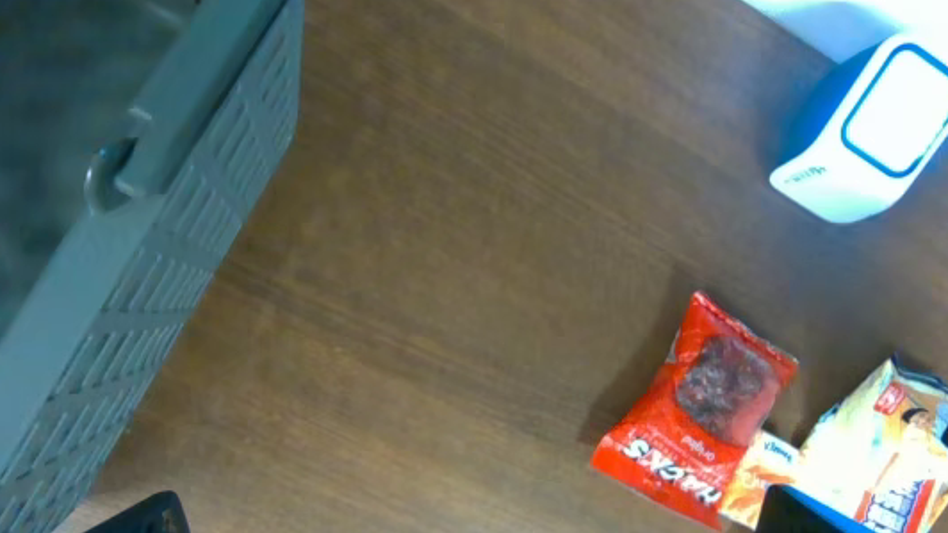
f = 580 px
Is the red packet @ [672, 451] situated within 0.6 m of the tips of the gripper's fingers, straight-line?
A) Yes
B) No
A) Yes
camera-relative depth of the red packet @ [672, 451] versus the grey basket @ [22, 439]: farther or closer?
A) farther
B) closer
A) farther
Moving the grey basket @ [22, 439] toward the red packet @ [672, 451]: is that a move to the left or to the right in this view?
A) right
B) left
A) right
